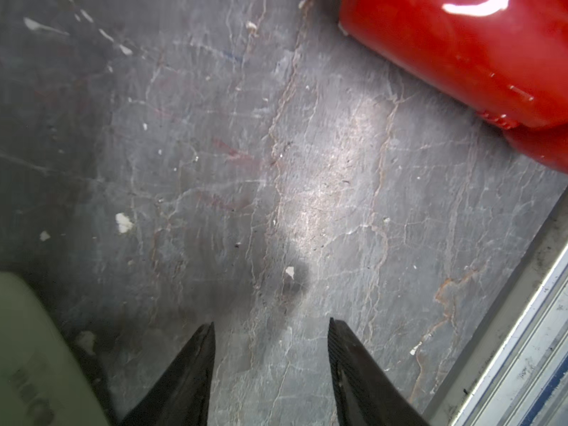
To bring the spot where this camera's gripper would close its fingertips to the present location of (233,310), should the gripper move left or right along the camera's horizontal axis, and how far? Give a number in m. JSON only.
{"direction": "left", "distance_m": 0.018}

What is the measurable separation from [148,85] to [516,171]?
17.4 cm

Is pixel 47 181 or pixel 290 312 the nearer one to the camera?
pixel 47 181

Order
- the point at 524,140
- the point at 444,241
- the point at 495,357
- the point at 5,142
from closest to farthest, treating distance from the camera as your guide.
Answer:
the point at 5,142 → the point at 524,140 → the point at 444,241 → the point at 495,357

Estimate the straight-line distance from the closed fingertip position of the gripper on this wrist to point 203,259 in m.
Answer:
0.041

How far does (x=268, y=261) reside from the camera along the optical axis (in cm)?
10.7

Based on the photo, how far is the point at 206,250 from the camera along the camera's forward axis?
0.323ft

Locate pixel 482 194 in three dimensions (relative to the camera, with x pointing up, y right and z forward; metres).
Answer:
(0.009, 0.100, 0.126)

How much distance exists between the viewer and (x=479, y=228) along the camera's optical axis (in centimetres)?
13.1

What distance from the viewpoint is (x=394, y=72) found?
99mm

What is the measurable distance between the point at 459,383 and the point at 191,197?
20.1cm

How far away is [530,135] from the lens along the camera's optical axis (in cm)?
9.8

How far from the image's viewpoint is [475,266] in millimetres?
137

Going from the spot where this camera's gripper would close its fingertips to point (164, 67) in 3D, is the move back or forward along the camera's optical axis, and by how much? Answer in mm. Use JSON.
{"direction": "back", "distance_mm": 18}

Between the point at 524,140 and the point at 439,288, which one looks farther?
the point at 439,288

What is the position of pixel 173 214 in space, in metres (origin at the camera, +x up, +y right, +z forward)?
(0.000, -0.044, 0.092)

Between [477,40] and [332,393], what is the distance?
0.512 feet

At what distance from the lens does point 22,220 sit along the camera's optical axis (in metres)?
0.080

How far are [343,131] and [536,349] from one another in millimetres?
194

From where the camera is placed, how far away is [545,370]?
0.175 meters

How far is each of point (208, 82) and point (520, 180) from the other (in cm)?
16.0

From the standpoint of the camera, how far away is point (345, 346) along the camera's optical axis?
0.268 feet

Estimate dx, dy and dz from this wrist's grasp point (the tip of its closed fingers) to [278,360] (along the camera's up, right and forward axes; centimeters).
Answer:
(-2.2, 0.1, 2.4)

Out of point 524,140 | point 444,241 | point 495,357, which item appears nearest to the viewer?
point 524,140

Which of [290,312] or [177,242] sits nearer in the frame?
[177,242]

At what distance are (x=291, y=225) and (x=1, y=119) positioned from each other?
0.106m

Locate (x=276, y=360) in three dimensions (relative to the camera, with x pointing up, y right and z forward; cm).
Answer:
(-6.8, -0.4, 12.1)
